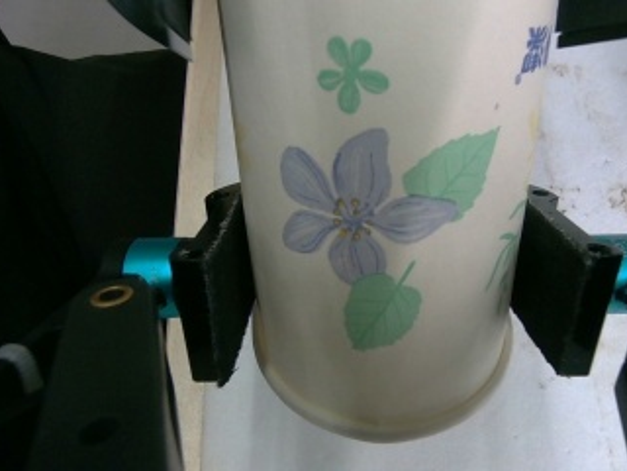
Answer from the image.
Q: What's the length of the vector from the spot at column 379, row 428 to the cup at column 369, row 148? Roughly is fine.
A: 0.06 metres
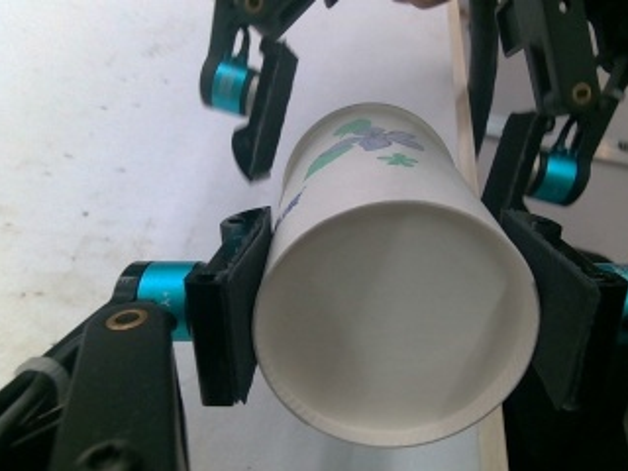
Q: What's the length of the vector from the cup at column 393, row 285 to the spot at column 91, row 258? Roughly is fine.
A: 0.18 metres
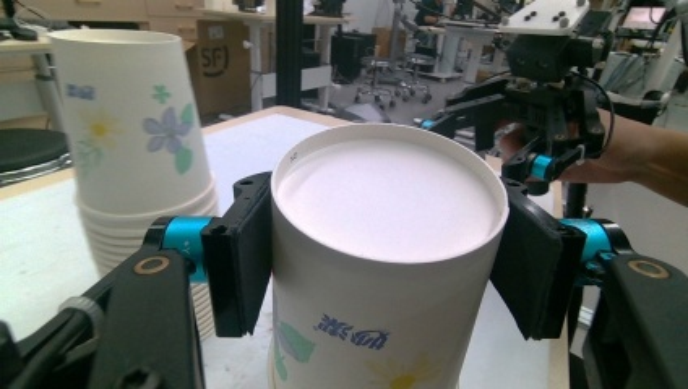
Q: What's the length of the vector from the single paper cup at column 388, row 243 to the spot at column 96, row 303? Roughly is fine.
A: 0.06 metres
